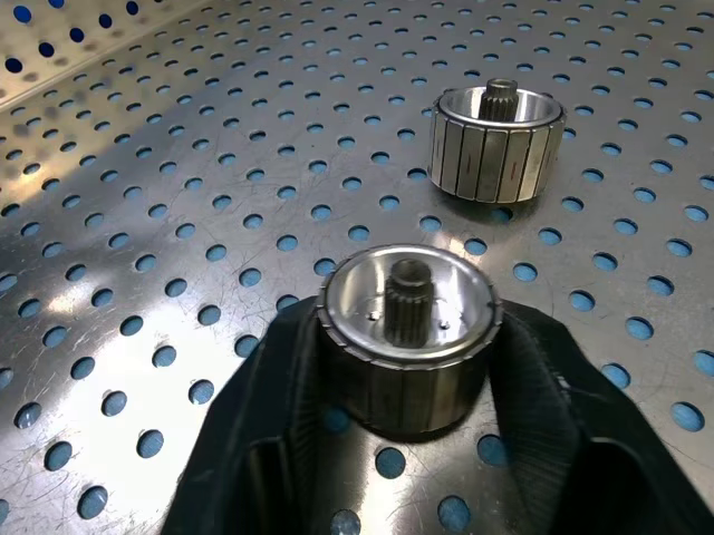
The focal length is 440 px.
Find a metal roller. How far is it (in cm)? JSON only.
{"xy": [497, 133], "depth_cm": 11.4}
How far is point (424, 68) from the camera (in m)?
0.185
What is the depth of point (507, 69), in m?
0.180
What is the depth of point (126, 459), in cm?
9.8
